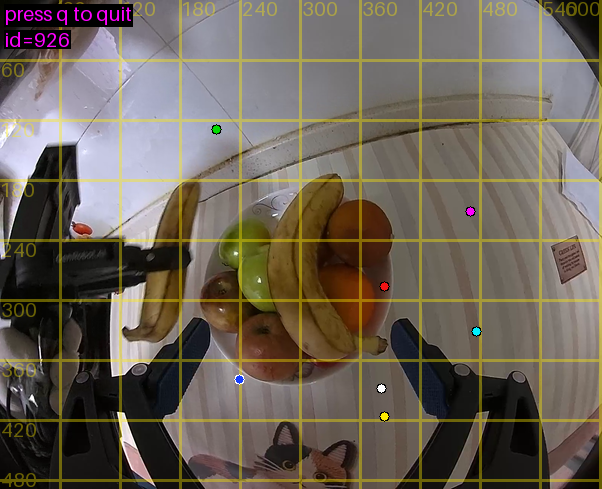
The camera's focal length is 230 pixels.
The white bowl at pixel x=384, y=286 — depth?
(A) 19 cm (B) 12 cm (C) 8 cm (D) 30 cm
(A) 19 cm
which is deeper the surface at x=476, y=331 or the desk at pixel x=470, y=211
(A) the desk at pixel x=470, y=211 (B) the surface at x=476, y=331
(A) the desk at pixel x=470, y=211
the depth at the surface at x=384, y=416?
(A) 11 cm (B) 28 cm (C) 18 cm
(C) 18 cm
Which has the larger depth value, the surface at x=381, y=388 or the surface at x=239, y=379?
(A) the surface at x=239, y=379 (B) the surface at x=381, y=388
(A) the surface at x=239, y=379
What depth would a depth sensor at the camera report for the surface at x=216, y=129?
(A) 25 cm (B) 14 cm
(A) 25 cm
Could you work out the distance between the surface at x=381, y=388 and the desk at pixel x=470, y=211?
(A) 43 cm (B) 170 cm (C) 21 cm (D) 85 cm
(C) 21 cm
